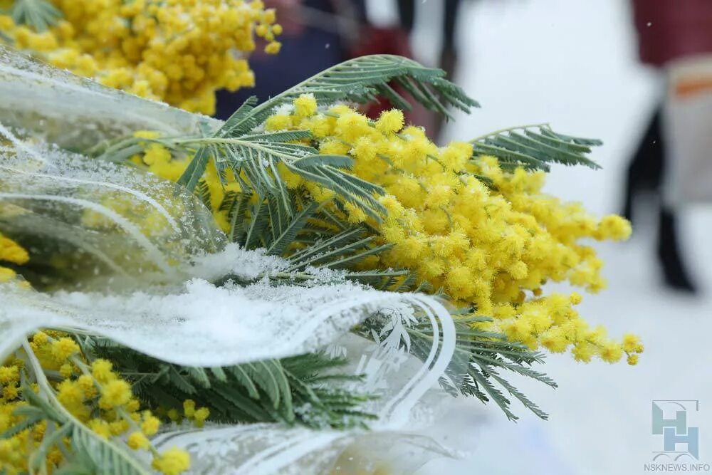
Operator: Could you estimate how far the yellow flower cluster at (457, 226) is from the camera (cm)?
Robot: roughly 41.9 centimetres
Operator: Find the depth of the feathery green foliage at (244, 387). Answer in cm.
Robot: roughly 38.1 centimetres
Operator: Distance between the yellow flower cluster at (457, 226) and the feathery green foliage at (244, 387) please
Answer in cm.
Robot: roughly 10.4 centimetres
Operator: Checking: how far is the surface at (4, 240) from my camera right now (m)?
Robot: roughly 0.442 metres
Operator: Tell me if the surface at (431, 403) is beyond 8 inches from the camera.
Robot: yes
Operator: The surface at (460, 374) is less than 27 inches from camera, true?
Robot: yes
